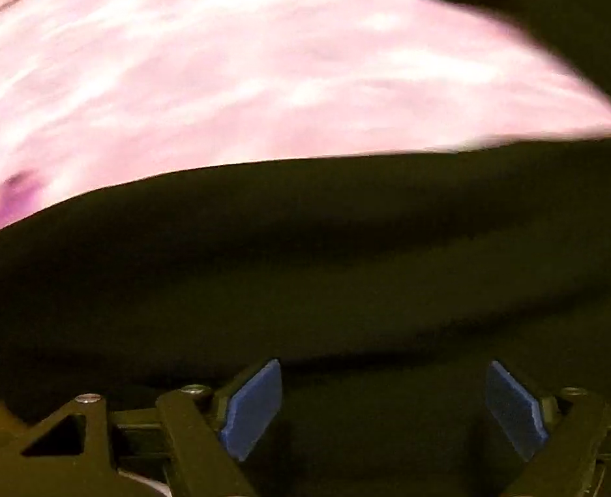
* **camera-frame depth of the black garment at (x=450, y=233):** 24.3 cm
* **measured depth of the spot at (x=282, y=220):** 25.4 cm
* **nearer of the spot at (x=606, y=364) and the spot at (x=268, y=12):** the spot at (x=606, y=364)
